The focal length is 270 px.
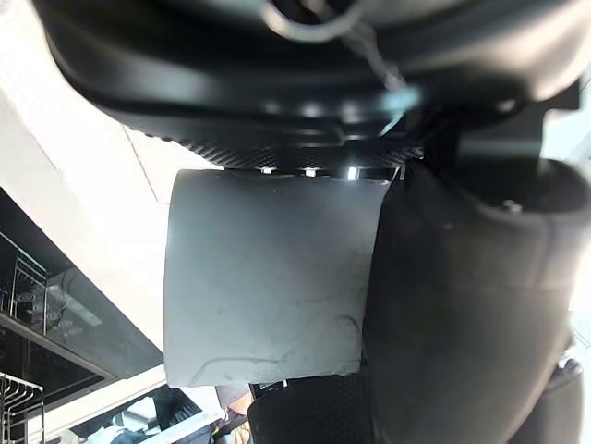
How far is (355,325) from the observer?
72 millimetres

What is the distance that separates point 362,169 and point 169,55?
6.2 cm

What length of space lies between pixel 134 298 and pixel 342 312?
397mm

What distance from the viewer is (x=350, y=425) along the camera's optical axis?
0.07 meters

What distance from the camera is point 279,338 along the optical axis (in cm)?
7.1

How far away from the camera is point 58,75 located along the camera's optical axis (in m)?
0.25

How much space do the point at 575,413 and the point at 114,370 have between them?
0.67m

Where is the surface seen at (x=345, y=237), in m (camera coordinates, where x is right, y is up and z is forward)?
(0.010, 0.000, 0.073)

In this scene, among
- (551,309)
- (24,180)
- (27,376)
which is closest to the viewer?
(551,309)

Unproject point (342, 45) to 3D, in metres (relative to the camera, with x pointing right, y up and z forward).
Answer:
(0.005, 0.028, 0.041)

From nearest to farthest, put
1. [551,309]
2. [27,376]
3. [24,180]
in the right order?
[551,309] → [24,180] → [27,376]

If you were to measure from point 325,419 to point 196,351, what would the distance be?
39 millimetres

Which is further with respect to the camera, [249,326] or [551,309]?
[249,326]

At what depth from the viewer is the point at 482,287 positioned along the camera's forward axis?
0.153ft

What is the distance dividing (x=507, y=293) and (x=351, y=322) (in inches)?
1.43

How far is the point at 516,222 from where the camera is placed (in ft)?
0.14

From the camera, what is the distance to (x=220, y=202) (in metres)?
0.07

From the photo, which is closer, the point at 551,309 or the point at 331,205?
the point at 551,309

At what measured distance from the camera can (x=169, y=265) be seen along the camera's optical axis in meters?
0.07

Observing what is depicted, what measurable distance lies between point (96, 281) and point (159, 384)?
0.47 metres

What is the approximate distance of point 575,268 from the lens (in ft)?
0.14

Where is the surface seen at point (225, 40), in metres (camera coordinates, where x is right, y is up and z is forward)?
(-0.012, 0.030, 0.042)

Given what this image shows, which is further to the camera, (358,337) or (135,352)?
(135,352)
